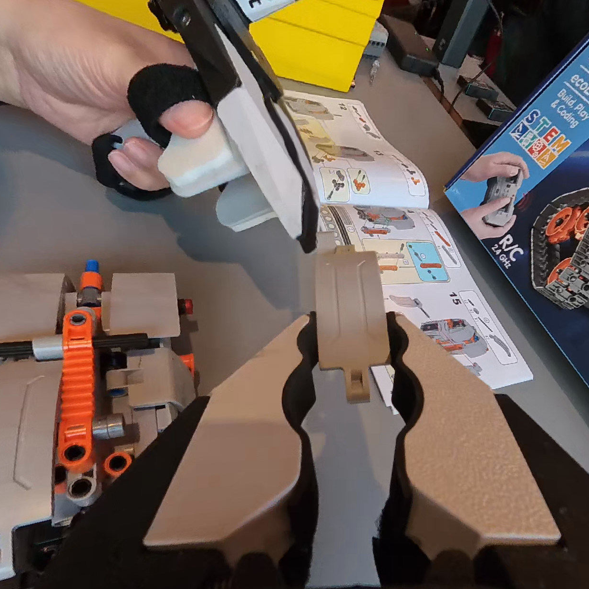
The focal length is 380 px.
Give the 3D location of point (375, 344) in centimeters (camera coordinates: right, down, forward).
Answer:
(2.8, 1.8, 12.6)

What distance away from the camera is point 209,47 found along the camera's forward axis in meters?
0.188

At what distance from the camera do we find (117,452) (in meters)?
0.140

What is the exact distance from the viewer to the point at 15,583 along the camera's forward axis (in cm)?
11.8

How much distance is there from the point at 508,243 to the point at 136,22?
385 mm

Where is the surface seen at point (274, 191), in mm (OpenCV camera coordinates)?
(-6, -42, 180)

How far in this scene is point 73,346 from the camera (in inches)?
5.60

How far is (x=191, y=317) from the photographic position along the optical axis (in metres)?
0.235

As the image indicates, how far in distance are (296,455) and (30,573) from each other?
0.345 ft

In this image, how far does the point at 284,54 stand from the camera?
0.445 m

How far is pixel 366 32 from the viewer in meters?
0.432

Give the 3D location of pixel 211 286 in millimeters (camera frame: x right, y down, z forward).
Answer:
(-47, -1, 253)

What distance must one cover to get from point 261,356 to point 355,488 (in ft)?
0.380

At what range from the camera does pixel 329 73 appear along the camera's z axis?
0.464 meters

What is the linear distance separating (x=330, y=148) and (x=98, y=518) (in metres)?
0.356

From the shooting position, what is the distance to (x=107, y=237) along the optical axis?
26.2 cm
